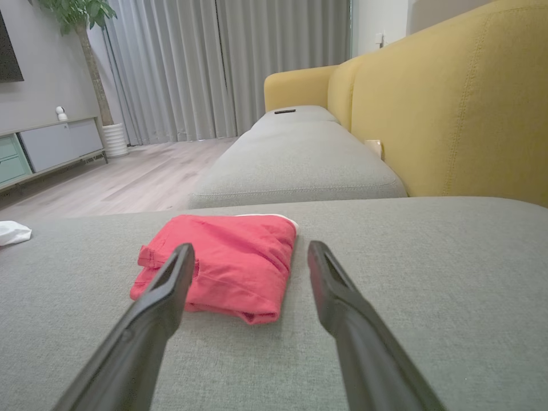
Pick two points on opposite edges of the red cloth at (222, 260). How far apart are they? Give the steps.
Physical size ≈ 14.7 cm
Endpoints: (148, 245), (288, 275)
Apparent size = √((288 − 148)² + (275 − 245)²) = 143 px
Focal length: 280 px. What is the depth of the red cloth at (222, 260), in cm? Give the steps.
Distance = focal length × physical size / apparent size = 280 × 14.7 / 143 = 28.8 cm
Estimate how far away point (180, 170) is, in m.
2.426
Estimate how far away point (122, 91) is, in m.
3.844
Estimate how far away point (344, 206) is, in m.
0.445
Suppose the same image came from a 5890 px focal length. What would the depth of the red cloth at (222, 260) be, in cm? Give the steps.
Distance = focal length × physical size / apparent size = 5890 × 14.7 / 143 = 605.5 cm
